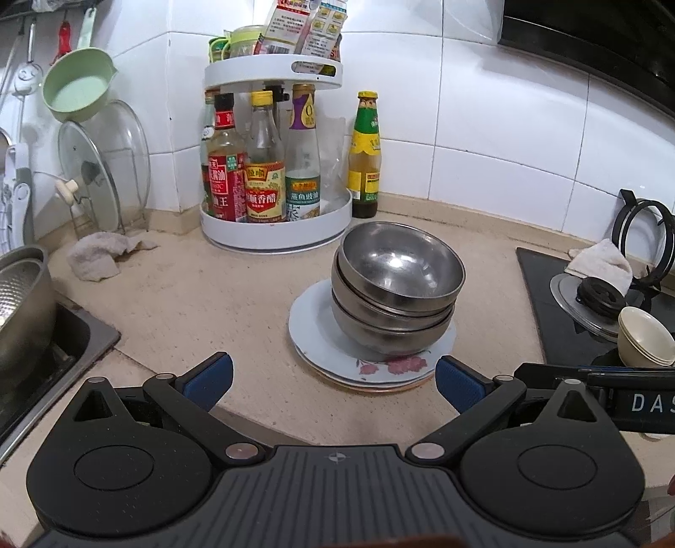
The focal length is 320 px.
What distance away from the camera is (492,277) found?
1.551ft

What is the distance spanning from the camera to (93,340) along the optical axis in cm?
30.0

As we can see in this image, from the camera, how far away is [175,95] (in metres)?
0.450

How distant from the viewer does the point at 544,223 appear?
0.582 metres

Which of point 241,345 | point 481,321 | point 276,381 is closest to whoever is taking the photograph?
point 276,381

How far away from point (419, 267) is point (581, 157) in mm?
540

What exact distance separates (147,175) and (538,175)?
0.800m

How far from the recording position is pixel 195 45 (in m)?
0.421

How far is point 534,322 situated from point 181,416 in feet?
1.442

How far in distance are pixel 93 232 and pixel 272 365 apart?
1.775 ft

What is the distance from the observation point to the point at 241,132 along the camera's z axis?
430 mm

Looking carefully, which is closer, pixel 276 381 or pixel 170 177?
pixel 276 381

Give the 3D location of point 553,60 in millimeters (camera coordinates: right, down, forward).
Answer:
(435, -452, 393)

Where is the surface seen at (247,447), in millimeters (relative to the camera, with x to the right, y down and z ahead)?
(-20, 36, 61)

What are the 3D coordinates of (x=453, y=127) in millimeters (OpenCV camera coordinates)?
(240, -325, 559)

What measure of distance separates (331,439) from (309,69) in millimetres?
482

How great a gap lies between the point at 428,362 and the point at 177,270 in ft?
1.290

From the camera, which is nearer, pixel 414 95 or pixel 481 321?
pixel 481 321

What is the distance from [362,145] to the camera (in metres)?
0.567

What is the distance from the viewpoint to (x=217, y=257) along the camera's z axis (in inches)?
19.44

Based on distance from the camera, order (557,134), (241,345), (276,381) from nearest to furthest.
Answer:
(276,381) → (241,345) → (557,134)

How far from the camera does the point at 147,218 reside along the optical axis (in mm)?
584
